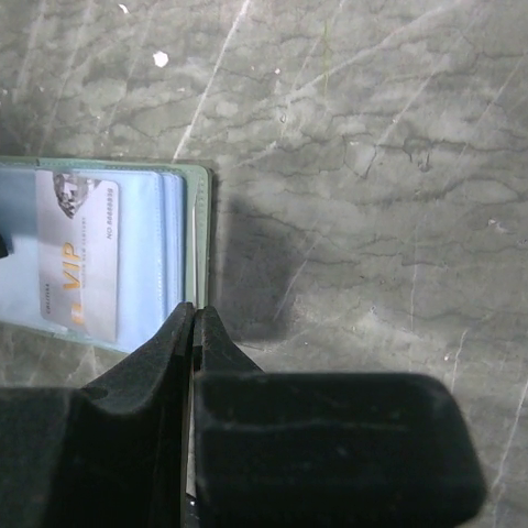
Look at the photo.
Figure out the length of the white VIP credit card at 77,206. Report lengths in cm. Reply in plain English. Answer: It comes to about 8.5 cm.
